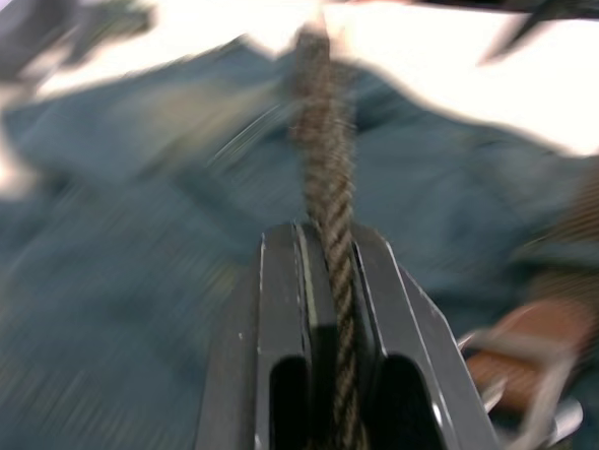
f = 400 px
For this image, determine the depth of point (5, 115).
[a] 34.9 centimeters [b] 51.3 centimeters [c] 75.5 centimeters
[a] 34.9 centimeters
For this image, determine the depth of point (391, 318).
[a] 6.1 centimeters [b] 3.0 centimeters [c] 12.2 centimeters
[a] 6.1 centimeters
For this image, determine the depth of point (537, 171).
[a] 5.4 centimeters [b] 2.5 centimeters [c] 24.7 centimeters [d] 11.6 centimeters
[c] 24.7 centimeters
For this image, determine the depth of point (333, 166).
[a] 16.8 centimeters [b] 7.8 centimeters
[b] 7.8 centimeters
